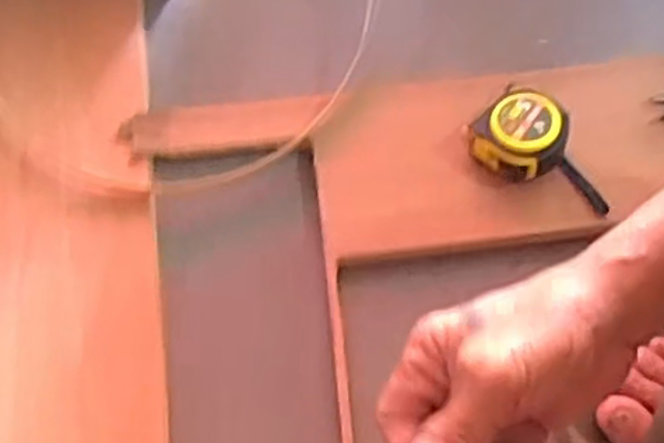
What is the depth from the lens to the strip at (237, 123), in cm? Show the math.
Edges: (119, 131), (321, 113)
Actual span across the view: about 16.0 cm
Span in the image = sqrt((321 - 119)^2 + (131 - 113)^2) = 203 px
Focal length: about 870 px
Distance from the camera = focal length * actual span / span in the image = 870 * 16.0 / 203 = 68.6 cm
